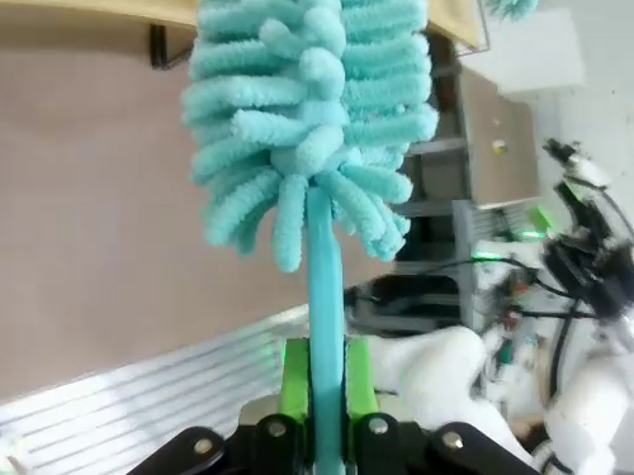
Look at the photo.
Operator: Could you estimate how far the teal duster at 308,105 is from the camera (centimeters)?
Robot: Around 12.0 cm.
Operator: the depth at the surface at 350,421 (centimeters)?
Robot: The surface at 350,421 sits about 11.1 cm away.
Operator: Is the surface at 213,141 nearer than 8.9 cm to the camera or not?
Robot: no
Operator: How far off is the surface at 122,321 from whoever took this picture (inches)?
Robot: Estimated at 23.1 in.
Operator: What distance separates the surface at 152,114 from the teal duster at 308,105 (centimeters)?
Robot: That's roughly 58.2 cm.
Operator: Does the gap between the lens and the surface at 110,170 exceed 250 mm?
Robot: yes
